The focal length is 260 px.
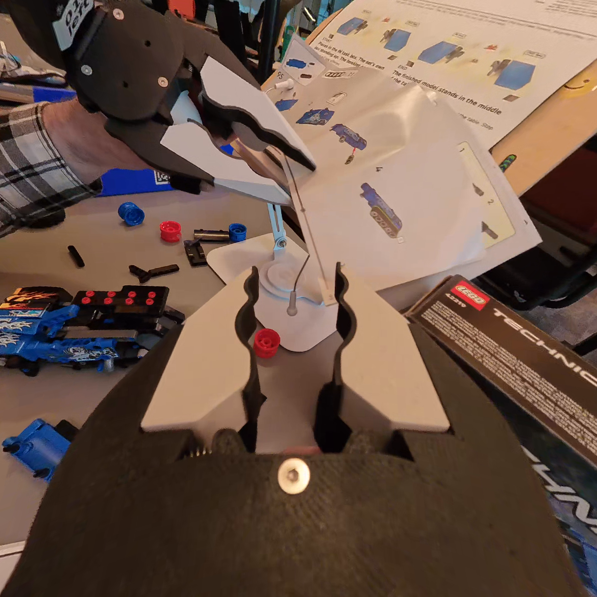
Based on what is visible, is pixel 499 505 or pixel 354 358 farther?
pixel 354 358

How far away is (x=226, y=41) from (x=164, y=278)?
275.8 cm

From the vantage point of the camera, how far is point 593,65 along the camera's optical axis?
0.193 m

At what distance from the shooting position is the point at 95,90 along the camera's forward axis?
0.159 metres

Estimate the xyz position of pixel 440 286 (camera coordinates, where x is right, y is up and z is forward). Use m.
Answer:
(0.092, 0.008, 0.172)

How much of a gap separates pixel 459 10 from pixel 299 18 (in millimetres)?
6480

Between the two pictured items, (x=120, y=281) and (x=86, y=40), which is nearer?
(x=86, y=40)

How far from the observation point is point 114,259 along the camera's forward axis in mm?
368

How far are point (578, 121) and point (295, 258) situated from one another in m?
0.345

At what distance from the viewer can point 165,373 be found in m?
0.074

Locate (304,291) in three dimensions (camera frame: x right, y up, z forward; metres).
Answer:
(0.008, 0.011, 0.405)

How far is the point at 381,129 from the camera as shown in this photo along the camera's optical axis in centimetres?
20.1

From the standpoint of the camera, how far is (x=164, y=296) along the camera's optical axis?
0.782 feet

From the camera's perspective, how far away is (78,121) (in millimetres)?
198

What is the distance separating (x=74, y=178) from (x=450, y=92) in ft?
1.110

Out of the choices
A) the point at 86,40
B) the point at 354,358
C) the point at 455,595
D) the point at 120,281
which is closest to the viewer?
the point at 455,595

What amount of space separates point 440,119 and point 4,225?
0.384 meters

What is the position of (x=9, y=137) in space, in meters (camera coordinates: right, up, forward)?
(-0.224, 0.125, 0.201)

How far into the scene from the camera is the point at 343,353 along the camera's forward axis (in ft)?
0.266

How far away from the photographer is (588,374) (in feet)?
0.474

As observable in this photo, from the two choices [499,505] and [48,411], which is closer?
[499,505]

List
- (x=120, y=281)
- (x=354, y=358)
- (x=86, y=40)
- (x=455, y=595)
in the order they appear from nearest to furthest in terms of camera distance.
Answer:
1. (x=455, y=595)
2. (x=354, y=358)
3. (x=86, y=40)
4. (x=120, y=281)

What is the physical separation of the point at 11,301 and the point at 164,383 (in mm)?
264
